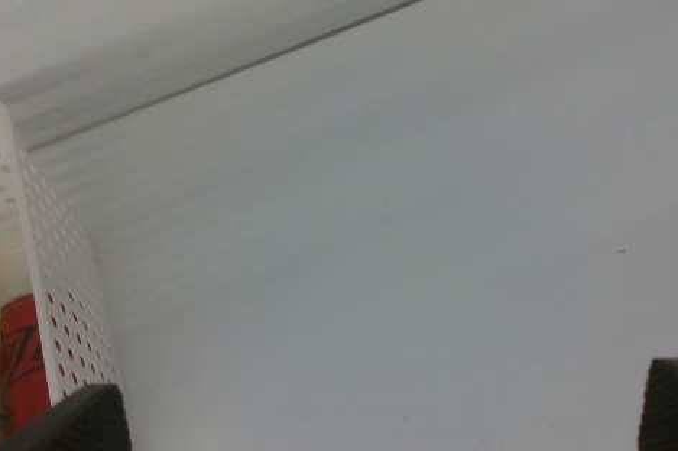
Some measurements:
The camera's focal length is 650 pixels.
Should a hand pushing the red can at pixel (20,344) toward the gripper rest on its right side, camera's view?
Answer:
No
Which direction in the picture, right or left, would the red can at pixel (20,344) travel if it were pushed directly toward the gripper?
Answer:
Right
